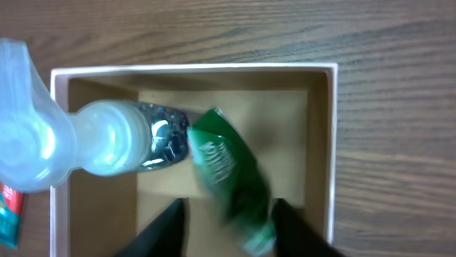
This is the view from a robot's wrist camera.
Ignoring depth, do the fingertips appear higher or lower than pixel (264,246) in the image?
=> higher
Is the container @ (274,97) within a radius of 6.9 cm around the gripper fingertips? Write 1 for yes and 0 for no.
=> 0
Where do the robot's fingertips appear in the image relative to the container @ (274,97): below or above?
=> below
